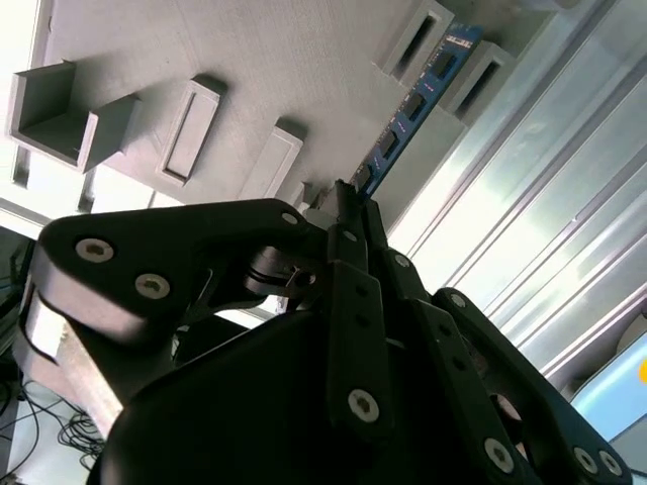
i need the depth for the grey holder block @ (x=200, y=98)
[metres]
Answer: 0.202 metres
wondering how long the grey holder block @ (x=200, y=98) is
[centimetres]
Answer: 6.0 centimetres
